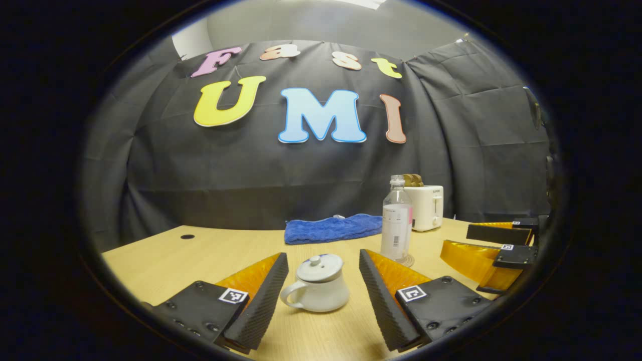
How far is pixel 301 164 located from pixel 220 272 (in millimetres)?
524

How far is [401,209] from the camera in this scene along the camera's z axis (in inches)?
10.85

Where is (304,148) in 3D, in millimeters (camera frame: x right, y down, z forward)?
(-64, -171, 651)

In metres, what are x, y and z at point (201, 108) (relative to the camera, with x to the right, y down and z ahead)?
(-0.543, -0.400, 0.510)

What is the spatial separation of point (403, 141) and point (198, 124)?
1.014 metres

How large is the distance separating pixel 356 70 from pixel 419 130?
0.551 m

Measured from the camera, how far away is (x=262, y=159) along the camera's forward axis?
614 millimetres

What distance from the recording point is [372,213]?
0.714 meters

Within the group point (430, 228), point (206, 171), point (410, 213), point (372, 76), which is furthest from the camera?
point (372, 76)

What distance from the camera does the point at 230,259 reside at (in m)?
0.319

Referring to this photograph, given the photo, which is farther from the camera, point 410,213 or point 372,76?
point 372,76

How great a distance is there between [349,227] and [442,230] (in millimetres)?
357

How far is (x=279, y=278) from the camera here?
0.105m

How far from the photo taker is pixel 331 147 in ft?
2.194

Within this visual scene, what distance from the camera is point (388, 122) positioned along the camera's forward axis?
725 millimetres

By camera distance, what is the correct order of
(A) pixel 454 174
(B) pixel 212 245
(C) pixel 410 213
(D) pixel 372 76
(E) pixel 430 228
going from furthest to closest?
(D) pixel 372 76 → (A) pixel 454 174 → (E) pixel 430 228 → (B) pixel 212 245 → (C) pixel 410 213

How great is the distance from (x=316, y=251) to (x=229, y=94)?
0.827 metres

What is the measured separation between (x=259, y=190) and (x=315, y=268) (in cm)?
50.5

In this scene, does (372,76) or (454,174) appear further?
(372,76)

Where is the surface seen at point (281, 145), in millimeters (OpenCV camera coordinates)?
(-156, -183, 631)

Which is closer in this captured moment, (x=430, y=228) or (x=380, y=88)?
(x=430, y=228)

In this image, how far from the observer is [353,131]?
2.216 ft

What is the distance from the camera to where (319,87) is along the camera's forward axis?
66.9cm
